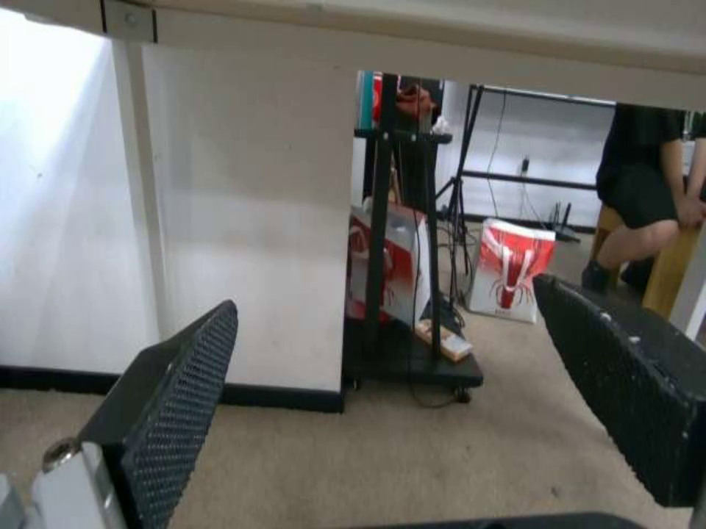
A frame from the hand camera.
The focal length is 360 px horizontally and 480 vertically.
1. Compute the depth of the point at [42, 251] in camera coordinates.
Approx. 0.84 meters
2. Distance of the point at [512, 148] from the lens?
Approx. 2.85 meters
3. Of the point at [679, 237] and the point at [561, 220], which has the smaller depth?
The point at [679, 237]
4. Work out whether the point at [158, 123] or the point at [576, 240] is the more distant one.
The point at [576, 240]
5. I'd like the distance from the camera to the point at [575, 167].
Approx. 2.92 meters
